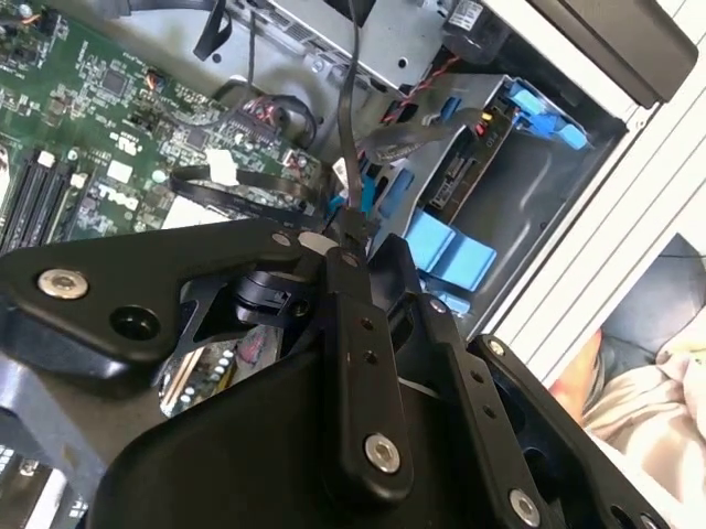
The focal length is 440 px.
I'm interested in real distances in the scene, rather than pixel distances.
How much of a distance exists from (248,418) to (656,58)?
9.04 inches

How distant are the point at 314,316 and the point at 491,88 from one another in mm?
155

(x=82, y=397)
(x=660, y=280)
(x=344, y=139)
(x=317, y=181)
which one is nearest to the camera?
(x=82, y=397)

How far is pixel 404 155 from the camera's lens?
0.25 metres

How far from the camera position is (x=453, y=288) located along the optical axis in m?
0.24

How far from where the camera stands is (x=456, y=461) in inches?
3.00

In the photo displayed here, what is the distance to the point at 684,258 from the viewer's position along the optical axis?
712mm

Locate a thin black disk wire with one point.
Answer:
(349, 121)

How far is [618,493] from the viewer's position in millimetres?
83

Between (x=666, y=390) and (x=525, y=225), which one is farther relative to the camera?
(x=666, y=390)

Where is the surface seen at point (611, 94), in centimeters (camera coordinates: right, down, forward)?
(11.9, -7.8, 19.8)

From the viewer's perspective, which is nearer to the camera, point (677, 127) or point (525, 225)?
point (525, 225)

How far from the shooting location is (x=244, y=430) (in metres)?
0.07

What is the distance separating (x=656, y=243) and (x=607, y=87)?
35.4cm

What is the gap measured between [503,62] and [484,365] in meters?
0.17

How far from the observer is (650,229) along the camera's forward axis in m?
0.46

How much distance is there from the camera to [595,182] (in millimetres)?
217

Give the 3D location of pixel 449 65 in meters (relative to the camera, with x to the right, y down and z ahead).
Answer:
(0.056, -0.114, 0.248)
